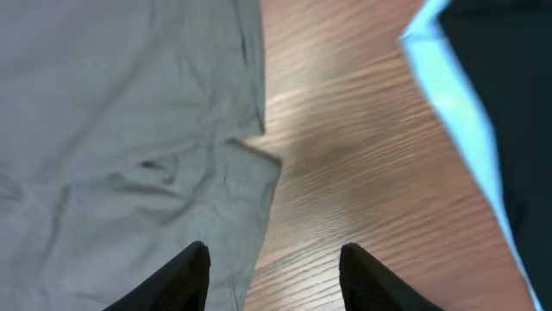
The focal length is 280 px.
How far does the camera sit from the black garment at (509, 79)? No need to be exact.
26 centimetres
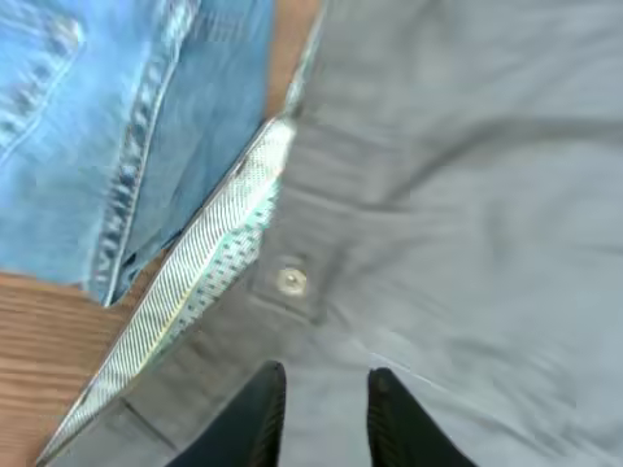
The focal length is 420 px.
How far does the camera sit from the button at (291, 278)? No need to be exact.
24 centimetres
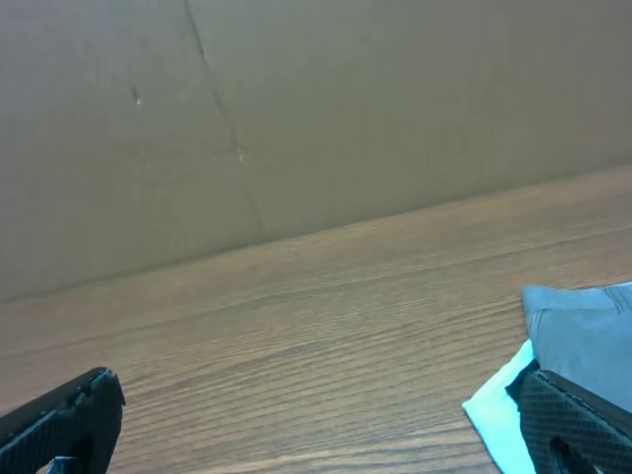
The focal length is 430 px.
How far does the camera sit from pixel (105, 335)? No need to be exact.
52 centimetres
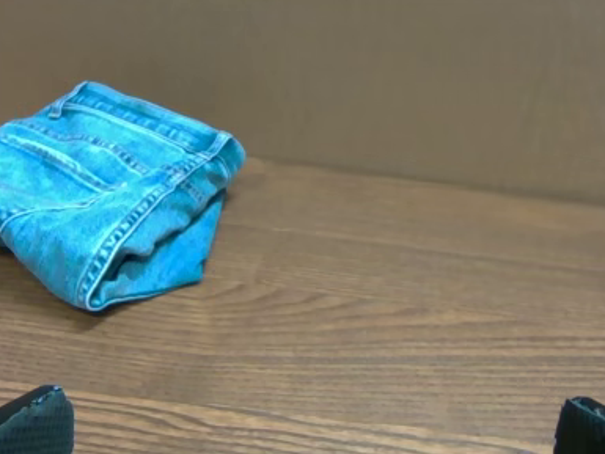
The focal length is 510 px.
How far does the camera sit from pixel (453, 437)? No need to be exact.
30 centimetres
